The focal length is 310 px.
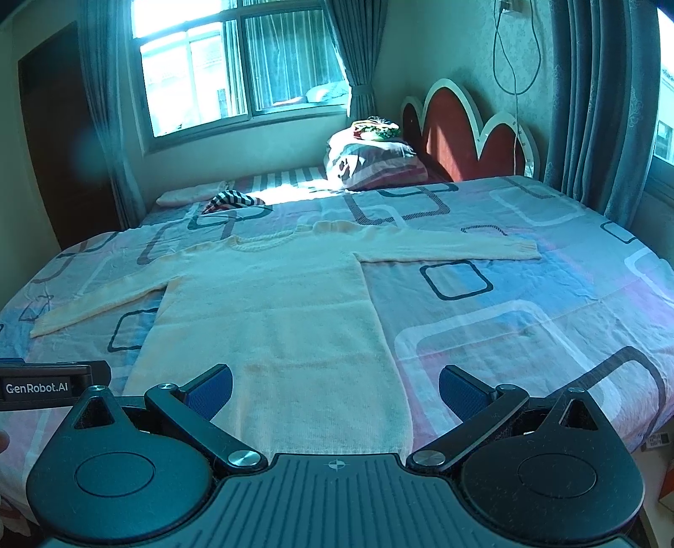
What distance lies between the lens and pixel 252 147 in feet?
7.043

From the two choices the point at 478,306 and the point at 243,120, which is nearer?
the point at 478,306

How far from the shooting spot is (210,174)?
2.176m

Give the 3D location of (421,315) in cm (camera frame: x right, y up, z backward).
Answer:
(12.6, -3.5, -45.5)

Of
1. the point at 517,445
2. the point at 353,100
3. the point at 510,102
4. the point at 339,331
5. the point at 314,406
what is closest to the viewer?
the point at 517,445

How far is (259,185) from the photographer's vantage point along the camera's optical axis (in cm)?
199.8

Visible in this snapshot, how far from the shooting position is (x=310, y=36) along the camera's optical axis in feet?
5.906

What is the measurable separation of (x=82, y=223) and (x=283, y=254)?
2633 millimetres

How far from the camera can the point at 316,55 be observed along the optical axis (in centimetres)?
190.4

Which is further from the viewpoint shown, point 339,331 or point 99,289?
point 99,289

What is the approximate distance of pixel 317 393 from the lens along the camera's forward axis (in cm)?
35.0

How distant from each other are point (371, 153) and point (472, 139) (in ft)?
1.857

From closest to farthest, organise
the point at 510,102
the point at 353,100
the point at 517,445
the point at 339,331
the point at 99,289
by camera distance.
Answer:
the point at 517,445
the point at 339,331
the point at 99,289
the point at 510,102
the point at 353,100

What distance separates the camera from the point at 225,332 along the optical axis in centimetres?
44.8

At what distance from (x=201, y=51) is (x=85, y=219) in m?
1.707

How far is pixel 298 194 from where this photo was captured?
1732 mm

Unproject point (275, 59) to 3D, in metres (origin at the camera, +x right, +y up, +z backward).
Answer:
(-0.462, 1.740, -1.868)

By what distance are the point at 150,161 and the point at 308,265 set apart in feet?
7.264

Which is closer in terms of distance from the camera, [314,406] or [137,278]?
[314,406]

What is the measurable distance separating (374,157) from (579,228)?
1.244 metres

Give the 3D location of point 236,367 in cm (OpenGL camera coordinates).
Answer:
(-13.0, -9.9, -38.5)

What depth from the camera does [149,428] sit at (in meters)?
0.074

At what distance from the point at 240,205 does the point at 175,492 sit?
54.15 inches
